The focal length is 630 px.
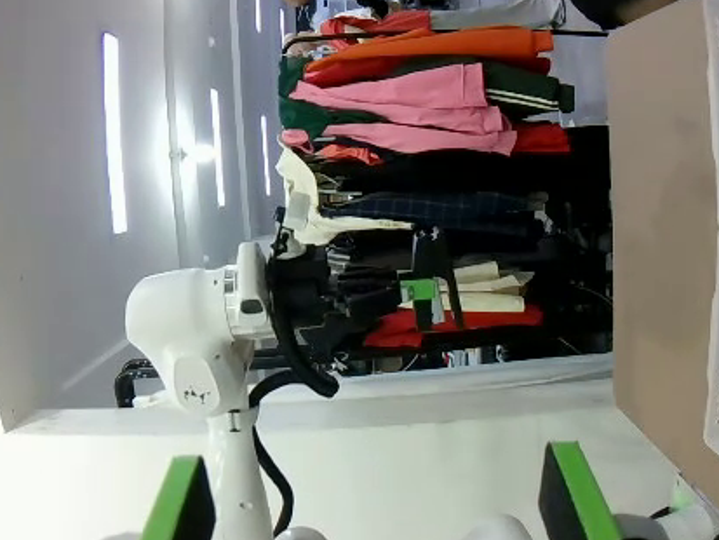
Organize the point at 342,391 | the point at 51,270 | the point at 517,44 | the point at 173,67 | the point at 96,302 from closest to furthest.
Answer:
the point at 517,44
the point at 342,391
the point at 51,270
the point at 96,302
the point at 173,67

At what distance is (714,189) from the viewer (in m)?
0.61

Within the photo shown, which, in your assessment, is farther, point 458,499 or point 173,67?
point 173,67

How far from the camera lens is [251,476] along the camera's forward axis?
0.72 meters

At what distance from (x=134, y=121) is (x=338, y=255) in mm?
2109

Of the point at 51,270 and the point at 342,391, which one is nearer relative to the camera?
the point at 342,391

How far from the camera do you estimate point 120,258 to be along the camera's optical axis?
3.23 meters

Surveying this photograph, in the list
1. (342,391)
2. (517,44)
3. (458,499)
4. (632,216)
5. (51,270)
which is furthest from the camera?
(51,270)

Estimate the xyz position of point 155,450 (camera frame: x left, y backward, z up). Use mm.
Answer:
(653, -1891, -572)

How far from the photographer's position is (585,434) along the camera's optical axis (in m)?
1.89

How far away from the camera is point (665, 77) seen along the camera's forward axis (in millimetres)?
691

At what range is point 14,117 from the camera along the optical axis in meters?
2.12

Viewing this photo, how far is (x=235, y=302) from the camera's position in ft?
2.19

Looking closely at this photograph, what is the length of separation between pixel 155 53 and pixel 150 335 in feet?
12.01

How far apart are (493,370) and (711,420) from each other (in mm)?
1715

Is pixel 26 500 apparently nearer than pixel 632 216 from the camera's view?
No

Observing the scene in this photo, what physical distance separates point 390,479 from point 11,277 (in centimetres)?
152.5

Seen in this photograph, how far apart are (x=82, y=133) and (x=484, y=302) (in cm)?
205.1

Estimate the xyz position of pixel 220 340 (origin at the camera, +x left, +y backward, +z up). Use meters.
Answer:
(0.154, -0.684, -0.078)

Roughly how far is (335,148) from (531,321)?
821mm

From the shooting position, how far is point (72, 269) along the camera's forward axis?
2.60m

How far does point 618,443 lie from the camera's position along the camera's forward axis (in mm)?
1886

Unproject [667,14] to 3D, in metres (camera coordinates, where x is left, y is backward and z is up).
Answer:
(-0.373, -0.664, 0.313)
